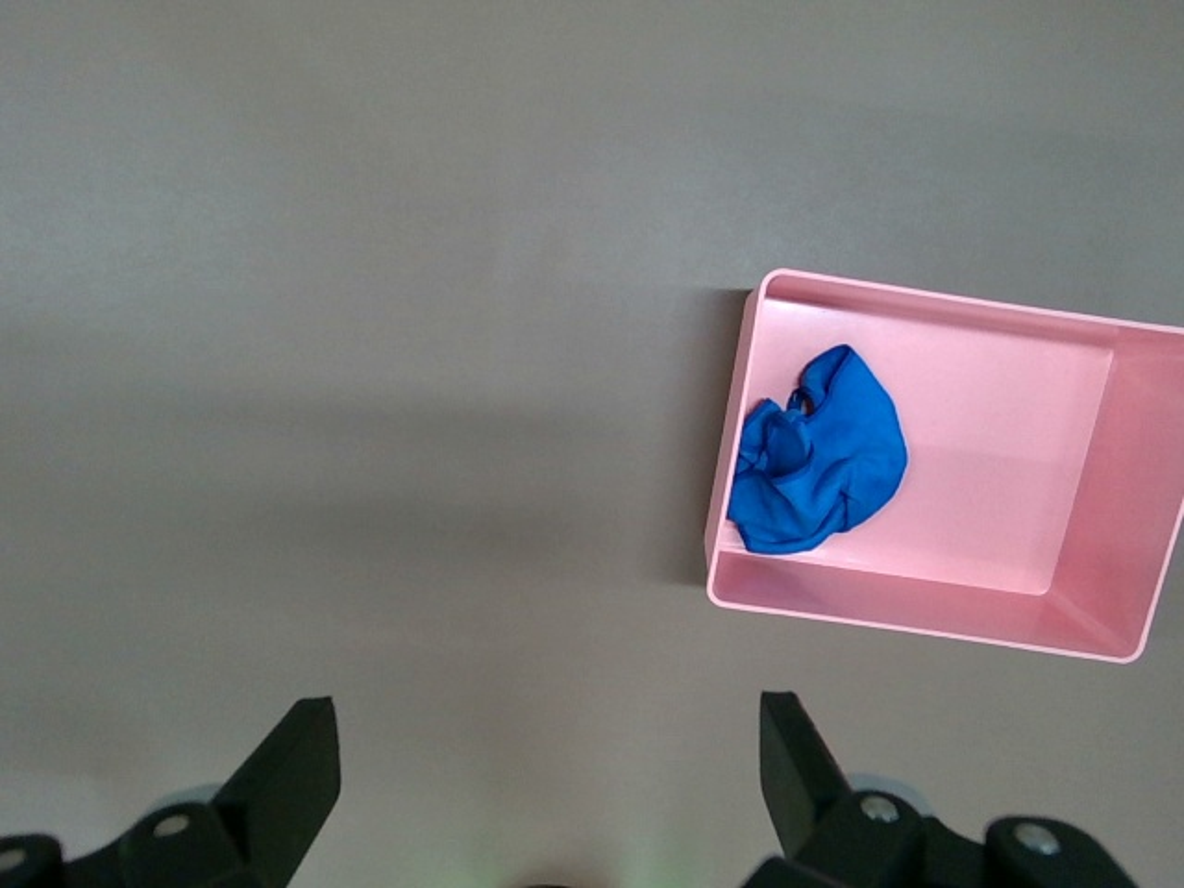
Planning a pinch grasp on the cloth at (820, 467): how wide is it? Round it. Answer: approximately 16 cm
